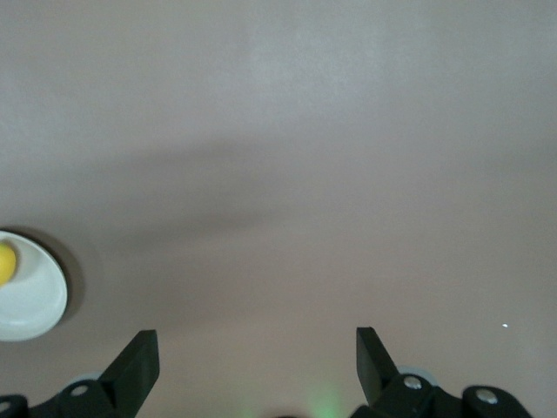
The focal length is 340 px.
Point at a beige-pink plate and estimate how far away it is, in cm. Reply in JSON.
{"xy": [34, 312], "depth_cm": 58.7}
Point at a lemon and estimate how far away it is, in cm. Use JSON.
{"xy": [4, 262], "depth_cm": 51.8}
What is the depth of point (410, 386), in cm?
10.2
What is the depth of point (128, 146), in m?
0.53
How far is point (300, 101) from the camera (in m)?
0.52
